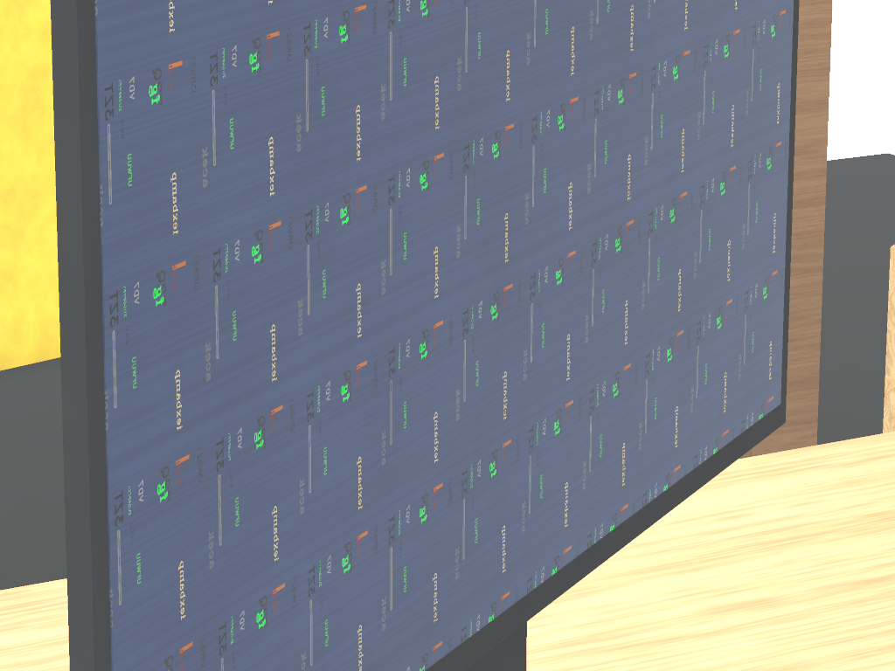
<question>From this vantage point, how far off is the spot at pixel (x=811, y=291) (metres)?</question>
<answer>About 2.86 meters.</answer>
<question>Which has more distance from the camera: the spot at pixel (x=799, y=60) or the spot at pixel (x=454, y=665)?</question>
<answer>The spot at pixel (x=799, y=60).</answer>
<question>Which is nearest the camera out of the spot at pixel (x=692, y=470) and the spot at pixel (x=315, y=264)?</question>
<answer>The spot at pixel (x=315, y=264).</answer>
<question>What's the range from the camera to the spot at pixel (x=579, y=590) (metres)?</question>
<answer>About 1.59 meters.</answer>
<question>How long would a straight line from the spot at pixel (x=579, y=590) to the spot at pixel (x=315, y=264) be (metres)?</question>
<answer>About 0.66 meters.</answer>
